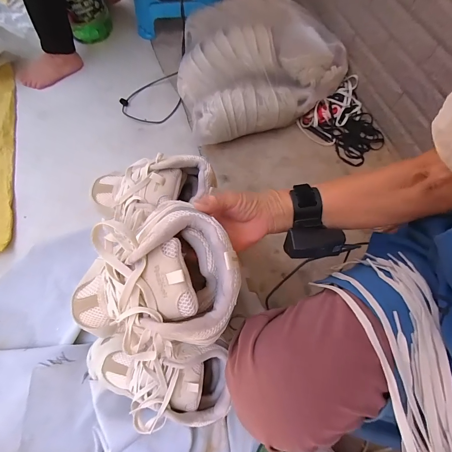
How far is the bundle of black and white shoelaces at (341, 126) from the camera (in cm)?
88.8
